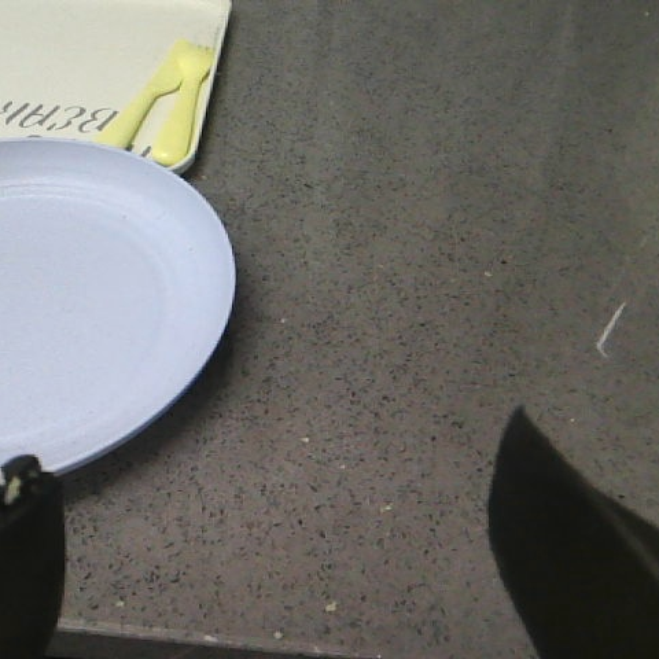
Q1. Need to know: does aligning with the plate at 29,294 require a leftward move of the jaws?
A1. yes

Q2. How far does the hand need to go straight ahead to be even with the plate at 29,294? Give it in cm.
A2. The plate at 29,294 is 24.1 cm ahead.

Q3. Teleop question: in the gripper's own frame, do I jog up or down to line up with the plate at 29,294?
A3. Go down.

